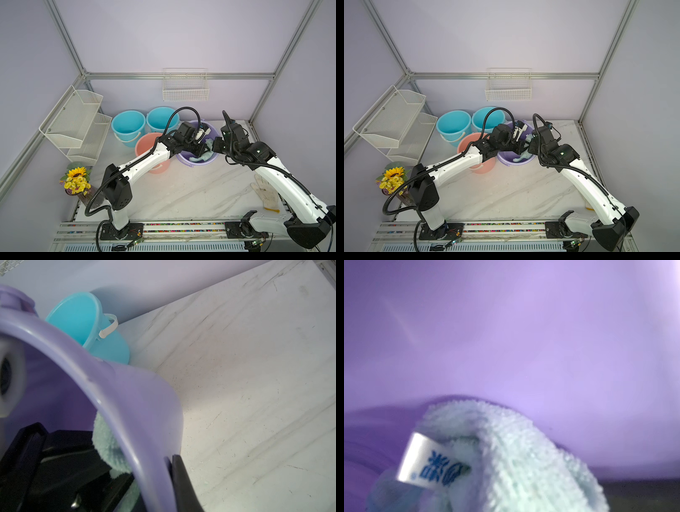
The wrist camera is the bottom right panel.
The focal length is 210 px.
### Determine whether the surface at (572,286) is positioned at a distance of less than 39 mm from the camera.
no

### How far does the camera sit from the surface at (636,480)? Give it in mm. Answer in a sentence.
The distance between the lens and the surface at (636,480) is 67 mm.

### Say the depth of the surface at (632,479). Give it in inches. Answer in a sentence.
The range from the camera to the surface at (632,479) is 2.7 in.

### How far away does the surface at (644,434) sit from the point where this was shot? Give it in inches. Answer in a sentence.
The camera is separated from the surface at (644,434) by 2.5 in.

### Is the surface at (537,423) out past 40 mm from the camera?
yes

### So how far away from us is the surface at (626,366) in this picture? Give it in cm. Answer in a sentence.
The camera is separated from the surface at (626,366) by 6.1 cm.

